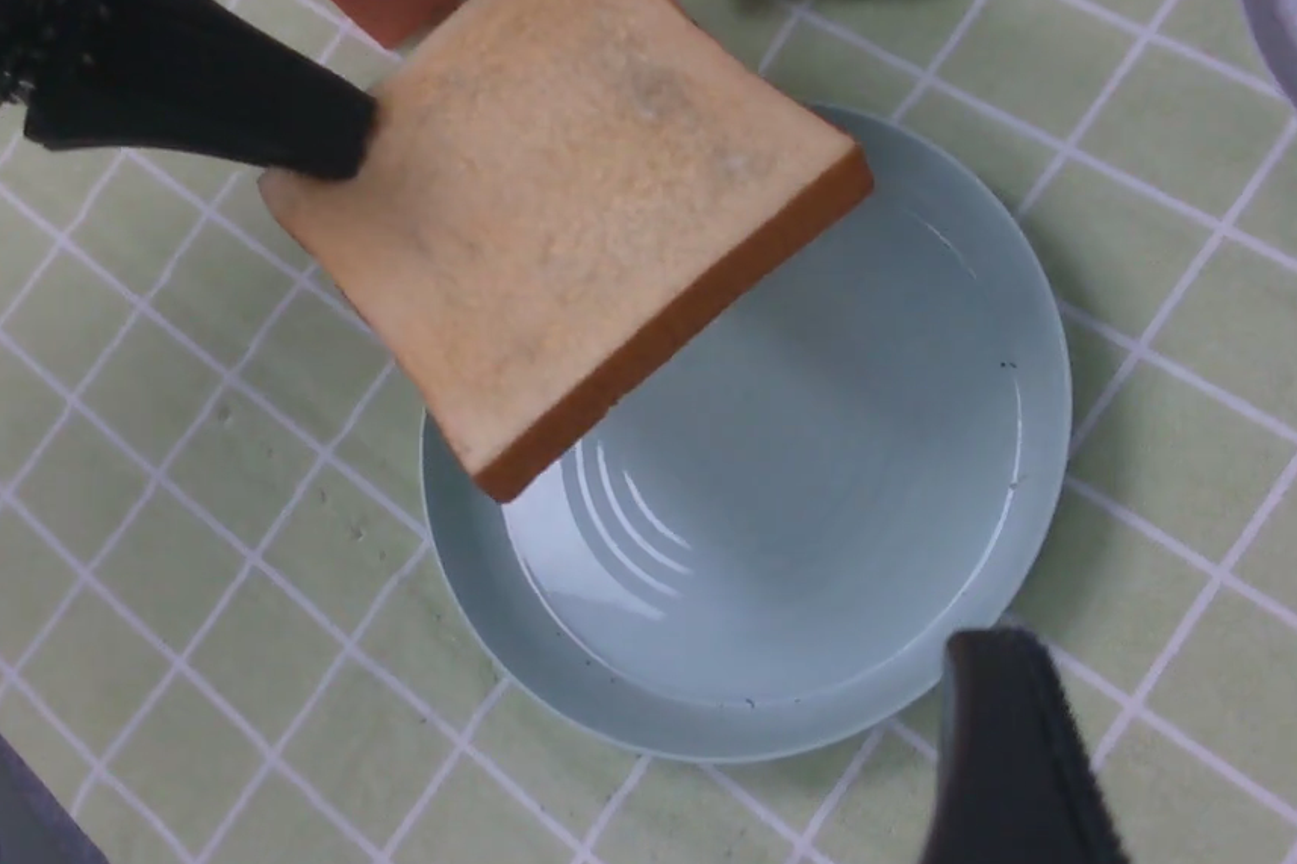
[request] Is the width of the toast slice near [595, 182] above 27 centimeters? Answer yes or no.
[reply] No
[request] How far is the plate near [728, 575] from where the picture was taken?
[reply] Roughly 38.4 centimeters from the viewpoint.
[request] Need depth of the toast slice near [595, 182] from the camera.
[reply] 33.4 centimeters.
